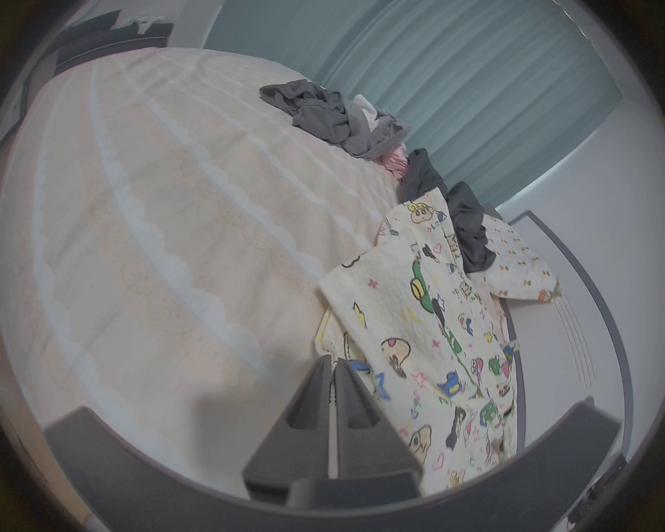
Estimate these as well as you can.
The distance between the lens and pixel [222, 386] is 7.4 cm.
The scene depth at pixel [211, 202] is 11.8 cm.
From the lens, pixel [337, 170] is about 26.1 cm away.
Seen from the camera, of pixel [223, 173] and pixel [350, 323] the further one is pixel [223, 173].
Of pixel [438, 347] and pixel [310, 220], the camera is farther from pixel [310, 220].
